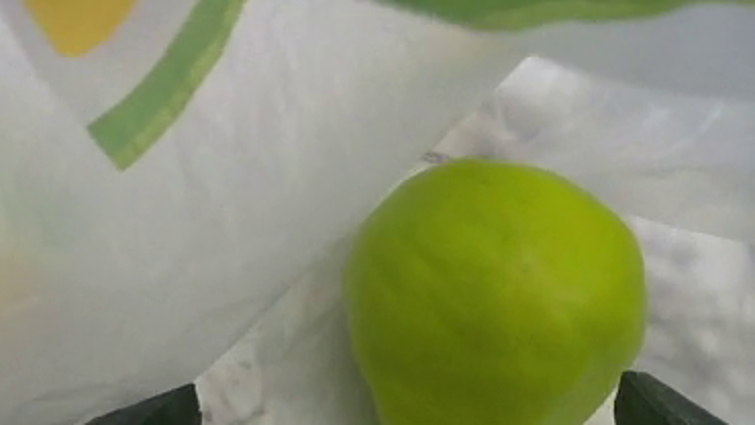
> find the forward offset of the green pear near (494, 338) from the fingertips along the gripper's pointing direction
0.021 m
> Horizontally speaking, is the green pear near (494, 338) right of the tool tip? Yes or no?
yes
